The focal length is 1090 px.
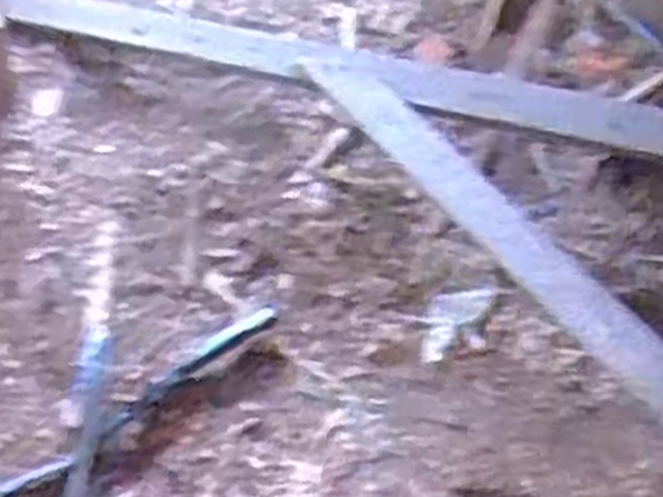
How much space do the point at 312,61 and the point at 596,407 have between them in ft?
1.205

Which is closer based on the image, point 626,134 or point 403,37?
point 626,134

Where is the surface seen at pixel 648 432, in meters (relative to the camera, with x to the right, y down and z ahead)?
(0.210, 0.121, 0.733)

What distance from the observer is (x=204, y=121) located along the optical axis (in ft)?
3.108

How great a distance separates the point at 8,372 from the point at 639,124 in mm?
496

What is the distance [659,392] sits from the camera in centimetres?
70.2

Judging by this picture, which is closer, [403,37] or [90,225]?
[90,225]

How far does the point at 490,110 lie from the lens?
846mm

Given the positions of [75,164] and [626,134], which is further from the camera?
[75,164]

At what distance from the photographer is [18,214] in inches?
34.61

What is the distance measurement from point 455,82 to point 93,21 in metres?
0.360

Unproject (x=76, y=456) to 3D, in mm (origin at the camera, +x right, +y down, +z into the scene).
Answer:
(-168, 136, 734)

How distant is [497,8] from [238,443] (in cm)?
50.3

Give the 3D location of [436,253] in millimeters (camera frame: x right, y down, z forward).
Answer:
(81, 4, 845)

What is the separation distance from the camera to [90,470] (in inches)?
28.70

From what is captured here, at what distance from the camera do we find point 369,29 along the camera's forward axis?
3.304 ft

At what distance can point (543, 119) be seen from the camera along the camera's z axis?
828 mm

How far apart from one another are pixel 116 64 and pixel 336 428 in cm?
41.9

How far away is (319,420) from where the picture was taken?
0.761 meters

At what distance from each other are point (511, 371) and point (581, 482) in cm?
9.2

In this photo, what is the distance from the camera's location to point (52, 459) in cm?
73.3

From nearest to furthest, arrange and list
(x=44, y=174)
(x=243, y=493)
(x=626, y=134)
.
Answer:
1. (x=243, y=493)
2. (x=626, y=134)
3. (x=44, y=174)

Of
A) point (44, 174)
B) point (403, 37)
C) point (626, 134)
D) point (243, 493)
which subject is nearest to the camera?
point (243, 493)
